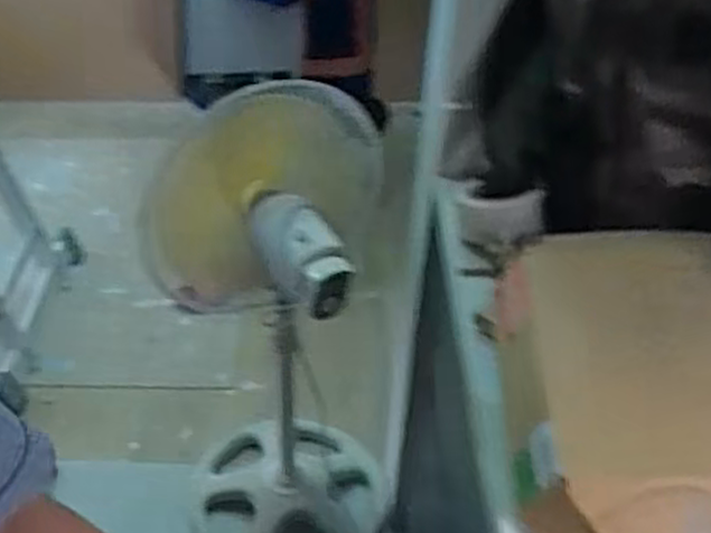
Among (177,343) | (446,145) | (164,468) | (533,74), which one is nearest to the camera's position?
(533,74)

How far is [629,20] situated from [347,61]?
1.543 metres

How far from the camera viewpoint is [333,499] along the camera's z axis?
1.717 metres

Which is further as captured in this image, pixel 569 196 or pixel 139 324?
pixel 139 324

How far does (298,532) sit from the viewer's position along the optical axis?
167.2cm

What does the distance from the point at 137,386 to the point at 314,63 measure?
990mm

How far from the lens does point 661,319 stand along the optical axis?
78.3 cm

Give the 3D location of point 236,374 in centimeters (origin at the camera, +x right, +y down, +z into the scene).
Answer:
(-30.1, 27.4, 207.6)

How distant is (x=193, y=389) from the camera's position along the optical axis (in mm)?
1998

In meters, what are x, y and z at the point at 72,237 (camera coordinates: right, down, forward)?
(-0.787, -0.080, 2.265)

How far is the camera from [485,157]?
1112 millimetres

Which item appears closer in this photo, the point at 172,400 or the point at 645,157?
the point at 645,157

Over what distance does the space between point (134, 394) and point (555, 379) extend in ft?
4.536

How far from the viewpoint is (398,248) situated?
2052mm

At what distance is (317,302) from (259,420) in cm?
70.4

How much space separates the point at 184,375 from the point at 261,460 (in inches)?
14.88

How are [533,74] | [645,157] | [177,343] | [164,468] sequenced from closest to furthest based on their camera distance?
[645,157] → [533,74] → [164,468] → [177,343]

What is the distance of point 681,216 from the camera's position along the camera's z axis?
91.9 cm

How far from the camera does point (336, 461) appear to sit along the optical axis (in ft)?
5.917

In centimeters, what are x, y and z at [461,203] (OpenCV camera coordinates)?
(12.9, -7.6, 105.5)

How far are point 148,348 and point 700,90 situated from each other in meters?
1.565

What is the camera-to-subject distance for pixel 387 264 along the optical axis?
2087 millimetres

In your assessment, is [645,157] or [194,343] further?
[194,343]
